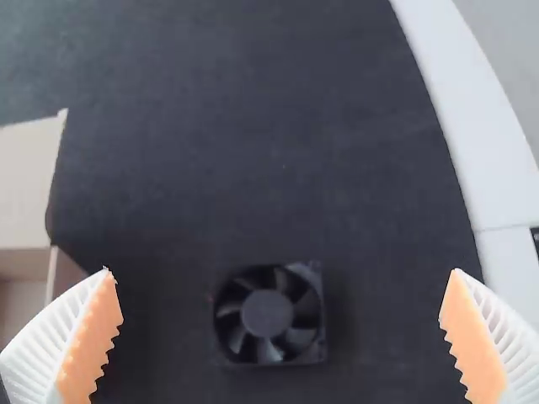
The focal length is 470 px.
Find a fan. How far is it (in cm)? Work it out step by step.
Pixel: (268, 313)
Opposite edges: (213, 317), (322, 311)
Size in pixels = √((322 − 213)² + (317 − 311)²) = 109 px
True size ≈ 9.2 cm
Distance = focal length × true size ÷ size in pixels = 470 × 9.2 ÷ 109 = 39.7 cm
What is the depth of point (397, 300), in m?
0.415
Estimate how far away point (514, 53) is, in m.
0.576
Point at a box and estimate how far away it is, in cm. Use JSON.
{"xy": [38, 271], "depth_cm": 38.9}
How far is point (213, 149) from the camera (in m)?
0.499
